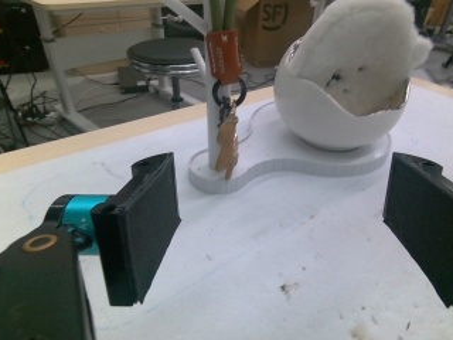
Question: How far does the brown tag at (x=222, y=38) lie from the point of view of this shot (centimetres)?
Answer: It's about 22.0 centimetres away.

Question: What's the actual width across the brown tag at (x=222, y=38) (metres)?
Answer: Best guess: 0.021 metres.

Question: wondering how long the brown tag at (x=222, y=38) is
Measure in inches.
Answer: It comes to about 1.5 inches.

